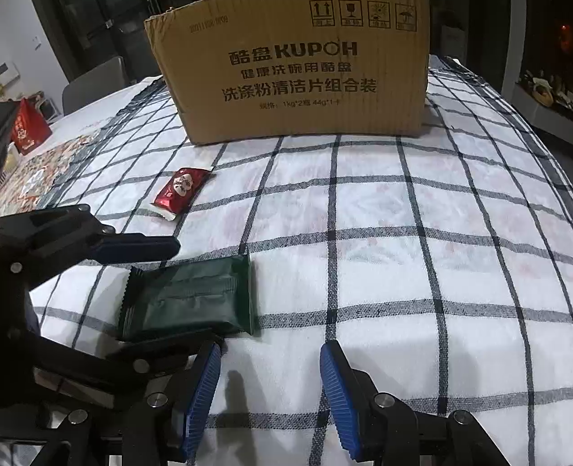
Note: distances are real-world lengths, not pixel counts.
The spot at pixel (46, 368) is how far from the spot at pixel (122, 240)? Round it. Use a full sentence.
The estimated distance from the spot at pixel (46, 368) to the spot at pixel (122, 240) is 9 cm.
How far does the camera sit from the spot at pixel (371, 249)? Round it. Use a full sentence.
The spot at pixel (371, 249) sits 17 cm from the camera.
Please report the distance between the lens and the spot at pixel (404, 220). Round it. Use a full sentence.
Relative to the camera, the spot at pixel (404, 220) sits at a depth of 18 cm.
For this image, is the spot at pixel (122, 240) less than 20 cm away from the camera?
yes
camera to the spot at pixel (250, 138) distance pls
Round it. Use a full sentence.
From the viewpoint of this photo, the spot at pixel (250, 138) is 27 cm away.
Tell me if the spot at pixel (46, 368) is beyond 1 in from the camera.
yes
